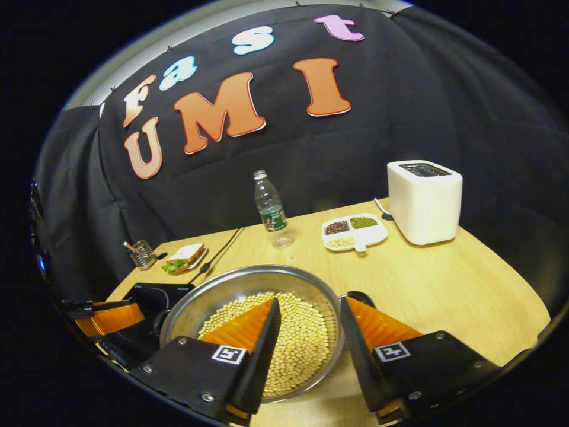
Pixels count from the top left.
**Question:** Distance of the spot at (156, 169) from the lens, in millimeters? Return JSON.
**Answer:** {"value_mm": 717}

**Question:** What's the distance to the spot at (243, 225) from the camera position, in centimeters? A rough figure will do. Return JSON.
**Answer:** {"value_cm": 81}

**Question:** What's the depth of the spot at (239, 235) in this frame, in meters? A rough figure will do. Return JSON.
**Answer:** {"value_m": 0.66}

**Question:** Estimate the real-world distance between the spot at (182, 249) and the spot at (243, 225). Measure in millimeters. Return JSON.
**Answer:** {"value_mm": 311}

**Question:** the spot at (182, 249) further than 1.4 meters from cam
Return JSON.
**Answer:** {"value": false}

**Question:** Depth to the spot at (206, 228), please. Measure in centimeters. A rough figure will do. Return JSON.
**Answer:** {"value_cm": 84}

